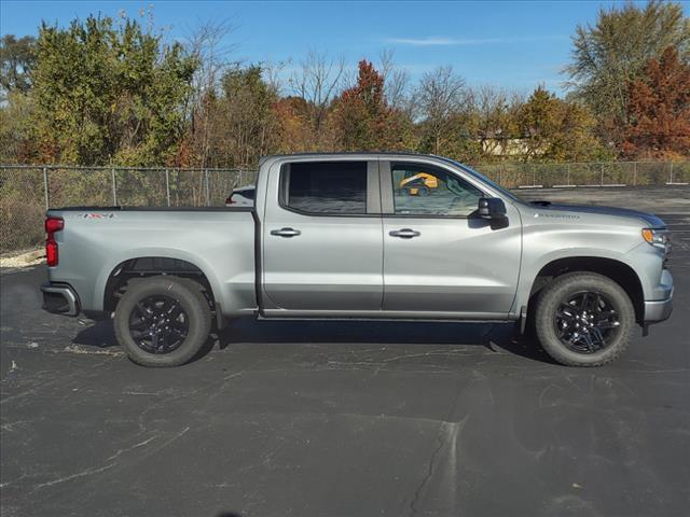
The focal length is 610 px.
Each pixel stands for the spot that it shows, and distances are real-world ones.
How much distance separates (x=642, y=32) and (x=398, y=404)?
5671 cm

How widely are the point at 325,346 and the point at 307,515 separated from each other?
3.00 meters

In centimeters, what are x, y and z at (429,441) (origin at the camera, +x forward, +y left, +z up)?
(387, -54, -116)

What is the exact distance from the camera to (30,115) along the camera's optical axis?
1897 centimetres

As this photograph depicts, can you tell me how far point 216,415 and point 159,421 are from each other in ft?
1.28

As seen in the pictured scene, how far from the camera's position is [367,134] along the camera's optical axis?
33.6 meters

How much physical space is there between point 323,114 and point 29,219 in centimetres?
2538

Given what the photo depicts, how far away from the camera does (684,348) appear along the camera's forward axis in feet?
19.3

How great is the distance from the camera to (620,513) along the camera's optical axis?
3.04 m

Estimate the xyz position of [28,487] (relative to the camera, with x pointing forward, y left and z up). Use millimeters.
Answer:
(3326, 1729, -1252)

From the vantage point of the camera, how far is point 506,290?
518cm

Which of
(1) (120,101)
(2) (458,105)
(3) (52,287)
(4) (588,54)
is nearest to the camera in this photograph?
(3) (52,287)

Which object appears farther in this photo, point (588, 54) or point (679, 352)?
point (588, 54)

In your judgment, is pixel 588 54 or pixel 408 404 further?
pixel 588 54

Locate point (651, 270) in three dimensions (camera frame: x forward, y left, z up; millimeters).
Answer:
(5086, -2562, -104)

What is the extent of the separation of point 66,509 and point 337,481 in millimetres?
1407

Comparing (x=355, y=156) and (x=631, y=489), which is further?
(x=355, y=156)

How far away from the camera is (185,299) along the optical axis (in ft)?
17.4

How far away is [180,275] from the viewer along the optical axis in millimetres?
5504

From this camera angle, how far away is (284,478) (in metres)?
3.41

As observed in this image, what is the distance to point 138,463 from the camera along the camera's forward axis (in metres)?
3.60

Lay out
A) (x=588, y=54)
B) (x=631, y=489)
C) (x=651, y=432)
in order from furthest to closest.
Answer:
1. (x=588, y=54)
2. (x=651, y=432)
3. (x=631, y=489)

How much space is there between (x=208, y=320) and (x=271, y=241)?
3.00 feet
